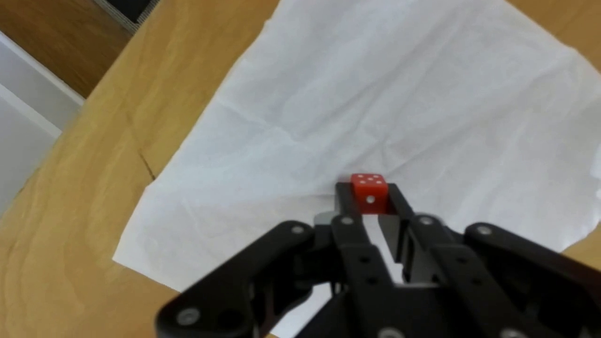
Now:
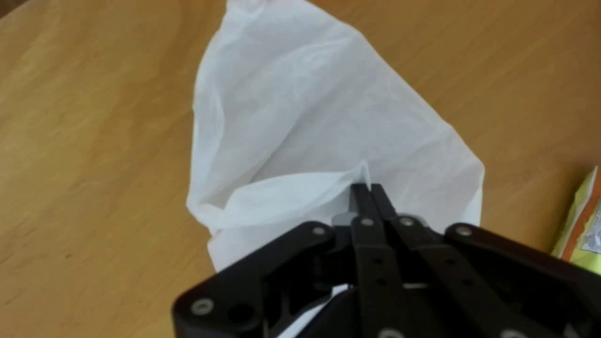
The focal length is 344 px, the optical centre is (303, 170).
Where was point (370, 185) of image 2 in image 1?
moved
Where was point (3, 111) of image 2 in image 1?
[161, 99]
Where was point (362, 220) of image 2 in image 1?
on the gripper
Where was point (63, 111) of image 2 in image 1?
[204, 88]
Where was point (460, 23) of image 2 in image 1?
out of view
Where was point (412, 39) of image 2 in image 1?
out of view
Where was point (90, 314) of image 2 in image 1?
hidden
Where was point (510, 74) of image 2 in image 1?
out of view
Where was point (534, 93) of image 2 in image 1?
out of view
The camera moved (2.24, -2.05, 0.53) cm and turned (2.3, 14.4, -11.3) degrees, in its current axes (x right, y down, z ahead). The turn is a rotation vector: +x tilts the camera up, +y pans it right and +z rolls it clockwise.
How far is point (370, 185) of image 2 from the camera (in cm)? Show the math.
Match in image 1: it moved, so can't triangulate
Depth by eye ≈ 16.5 cm
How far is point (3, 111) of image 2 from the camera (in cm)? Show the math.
Match in image 1: (161, 99)
Lens distortion: small
Corrected for the turn = (161, 99) rotated by (-2.3, -14.4, 11.3) degrees = (67, 65)
Disparity in x = 67 − 3 = 64 px
Pixels from centre = 67 − 303 = -236 px
Depth = (focal length × move right − pixels from centre × move ahead) ÷ disparity = (344 × 2.24 − (-236) × 0.53) ÷ 64 = (770.56 − (-125.08)) ÷ 64 = 895.64 ÷ 64 = 14.0 cm
